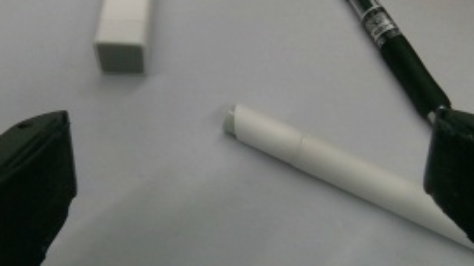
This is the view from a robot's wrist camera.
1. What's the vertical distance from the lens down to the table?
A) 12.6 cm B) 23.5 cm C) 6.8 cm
A
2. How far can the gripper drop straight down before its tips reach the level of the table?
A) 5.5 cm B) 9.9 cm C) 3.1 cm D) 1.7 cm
C
